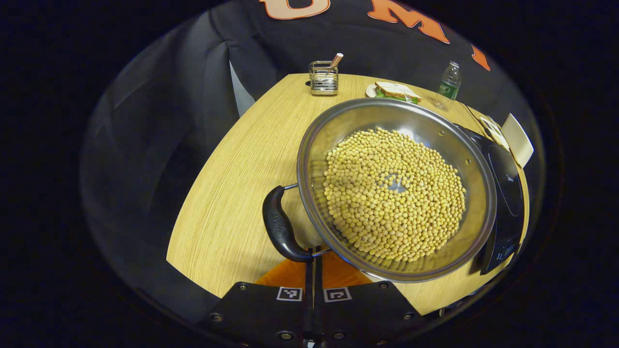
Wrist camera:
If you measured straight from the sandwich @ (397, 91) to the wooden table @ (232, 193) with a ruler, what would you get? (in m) 0.430 m
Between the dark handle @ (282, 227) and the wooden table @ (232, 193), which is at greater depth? The wooden table
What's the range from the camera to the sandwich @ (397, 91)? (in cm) 28.0 cm
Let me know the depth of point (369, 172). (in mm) 187 mm
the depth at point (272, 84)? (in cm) 60.1 cm
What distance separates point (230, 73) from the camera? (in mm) 483 mm
